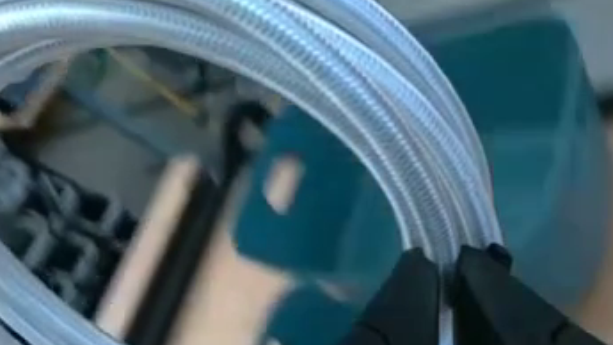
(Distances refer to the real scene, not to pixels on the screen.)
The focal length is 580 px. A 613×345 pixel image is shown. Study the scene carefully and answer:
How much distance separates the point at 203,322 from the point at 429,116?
1.958 feet

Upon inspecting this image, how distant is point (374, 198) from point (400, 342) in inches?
18.83

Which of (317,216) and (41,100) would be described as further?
(41,100)

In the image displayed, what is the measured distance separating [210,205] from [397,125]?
65.9cm

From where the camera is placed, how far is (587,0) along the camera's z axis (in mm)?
1697

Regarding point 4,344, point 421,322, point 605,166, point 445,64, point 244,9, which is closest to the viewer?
point 421,322

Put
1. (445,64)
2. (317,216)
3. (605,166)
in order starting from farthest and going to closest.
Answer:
1. (317,216)
2. (445,64)
3. (605,166)

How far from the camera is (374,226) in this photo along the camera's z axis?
52.4 cm

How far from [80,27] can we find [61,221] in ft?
7.859

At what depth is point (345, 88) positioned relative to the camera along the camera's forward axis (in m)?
0.094

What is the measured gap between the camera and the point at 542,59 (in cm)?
38.7

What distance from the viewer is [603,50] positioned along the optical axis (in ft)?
5.094

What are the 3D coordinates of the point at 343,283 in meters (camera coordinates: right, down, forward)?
(0.030, 0.084, 0.435)

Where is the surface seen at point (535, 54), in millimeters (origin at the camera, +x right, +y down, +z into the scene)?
(161, -83, 386)

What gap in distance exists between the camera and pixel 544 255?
29.9cm

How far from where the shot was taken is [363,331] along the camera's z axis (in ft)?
0.233

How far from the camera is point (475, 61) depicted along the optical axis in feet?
1.383

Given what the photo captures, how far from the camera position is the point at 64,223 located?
2323 mm

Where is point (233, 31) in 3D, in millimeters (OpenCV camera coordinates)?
(-11, -23, 96)

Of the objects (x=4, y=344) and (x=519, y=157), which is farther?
(x=519, y=157)

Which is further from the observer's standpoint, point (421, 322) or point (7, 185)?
point (7, 185)

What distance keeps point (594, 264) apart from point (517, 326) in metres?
0.317

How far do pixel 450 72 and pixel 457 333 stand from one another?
0.381 m
